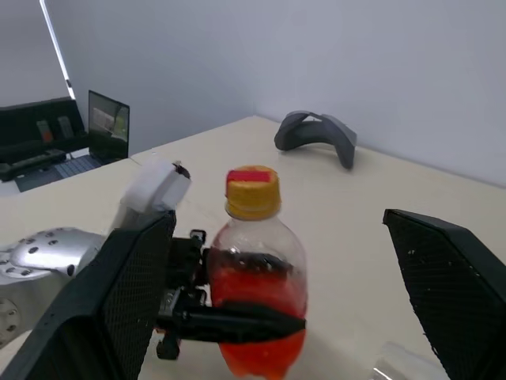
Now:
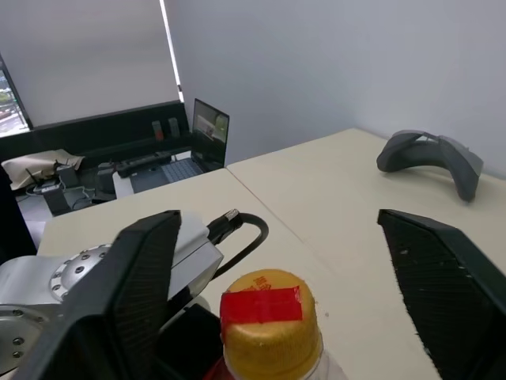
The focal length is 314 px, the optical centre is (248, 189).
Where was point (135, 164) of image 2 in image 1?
[20, 164]
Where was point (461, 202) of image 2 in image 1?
[344, 170]
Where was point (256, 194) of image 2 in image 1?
hidden
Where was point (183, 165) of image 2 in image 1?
[80, 162]
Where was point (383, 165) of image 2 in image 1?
[280, 144]
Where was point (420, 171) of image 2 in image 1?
[310, 148]
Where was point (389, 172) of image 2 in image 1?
[286, 150]
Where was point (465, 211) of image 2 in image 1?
[347, 177]
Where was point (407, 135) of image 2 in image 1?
[297, 116]
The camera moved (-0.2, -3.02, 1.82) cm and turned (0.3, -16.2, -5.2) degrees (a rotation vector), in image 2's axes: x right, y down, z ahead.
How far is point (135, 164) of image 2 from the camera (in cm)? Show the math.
Same point in image 1: (20, 164)
Lens distortion: small
With the camera's turn undone = (20, 164) rotated by (-0.3, 16.2, 5.2) degrees = (138, 155)
Parallax in y = 155 − 164 = -9 px, too small to triangulate
Depth ≈ 103.3 cm
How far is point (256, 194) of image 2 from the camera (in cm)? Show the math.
Same point in image 1: hidden, so can't triangulate
Depth ≈ 60.9 cm
